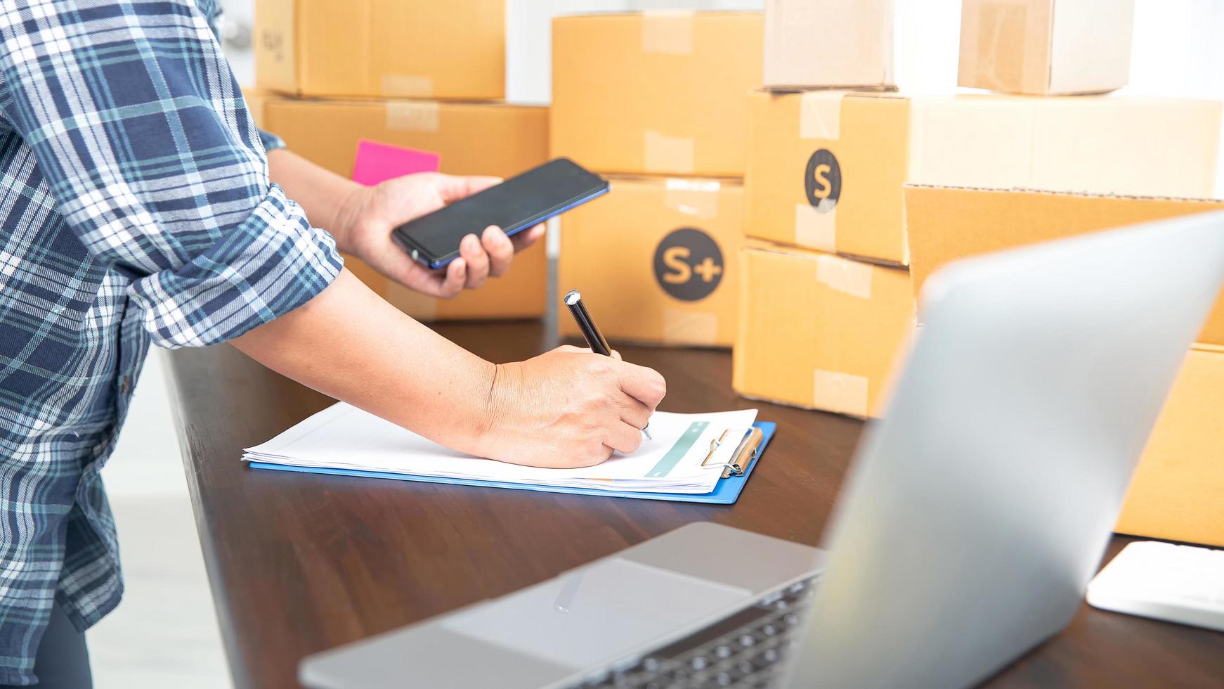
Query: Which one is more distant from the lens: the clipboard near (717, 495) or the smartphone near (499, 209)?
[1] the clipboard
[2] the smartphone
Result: 2
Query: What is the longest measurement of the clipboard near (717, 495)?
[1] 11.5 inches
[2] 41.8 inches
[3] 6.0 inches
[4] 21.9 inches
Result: 1
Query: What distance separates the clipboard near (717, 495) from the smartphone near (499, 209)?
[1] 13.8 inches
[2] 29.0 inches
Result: 1
